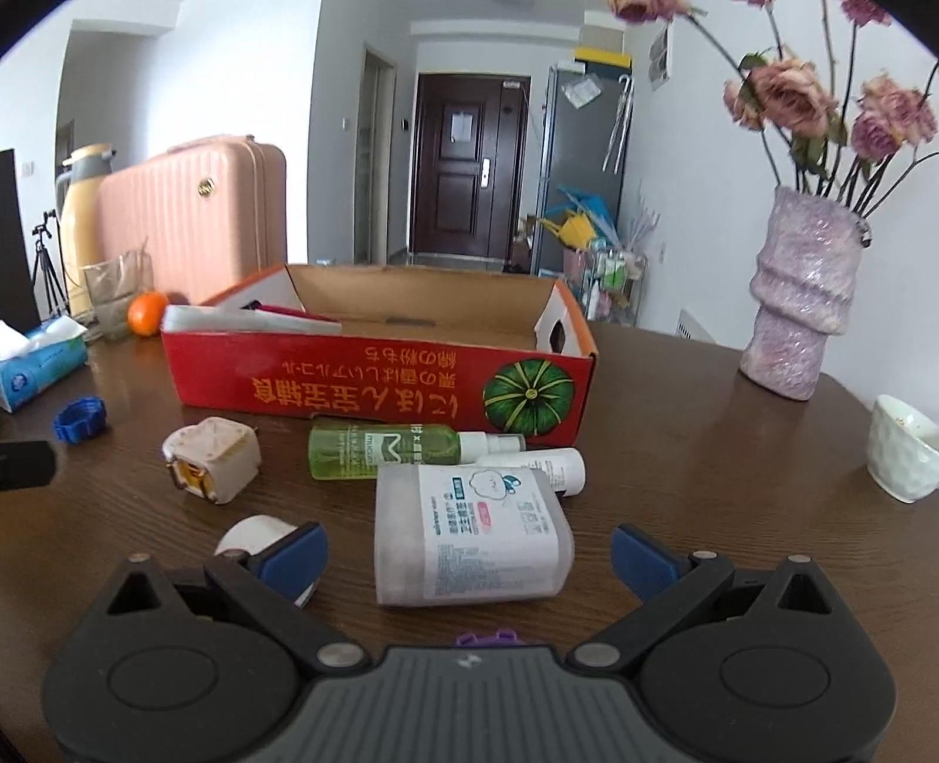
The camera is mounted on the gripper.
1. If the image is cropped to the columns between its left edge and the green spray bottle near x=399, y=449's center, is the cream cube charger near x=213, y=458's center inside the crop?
yes
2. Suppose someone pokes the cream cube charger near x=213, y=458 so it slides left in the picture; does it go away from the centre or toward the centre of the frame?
away from the centre
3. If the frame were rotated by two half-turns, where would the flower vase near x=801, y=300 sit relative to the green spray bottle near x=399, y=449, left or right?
right
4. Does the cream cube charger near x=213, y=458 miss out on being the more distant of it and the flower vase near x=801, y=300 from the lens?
yes
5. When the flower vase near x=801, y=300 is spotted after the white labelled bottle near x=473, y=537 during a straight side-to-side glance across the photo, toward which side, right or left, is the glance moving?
right
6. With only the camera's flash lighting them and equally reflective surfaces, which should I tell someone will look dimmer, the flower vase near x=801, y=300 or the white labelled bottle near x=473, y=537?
the flower vase
